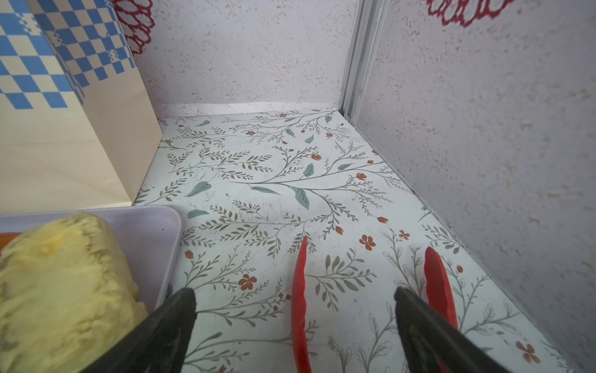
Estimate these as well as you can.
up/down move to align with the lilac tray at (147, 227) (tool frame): 1.9 in down
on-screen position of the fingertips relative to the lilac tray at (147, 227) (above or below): below
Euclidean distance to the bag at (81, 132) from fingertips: 9.1 in
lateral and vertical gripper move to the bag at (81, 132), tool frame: 7.5 in left, 1.6 in up
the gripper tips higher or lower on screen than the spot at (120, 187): lower
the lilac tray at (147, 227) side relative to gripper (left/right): left
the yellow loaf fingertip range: 5.2 in
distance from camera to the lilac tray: 8.5 in
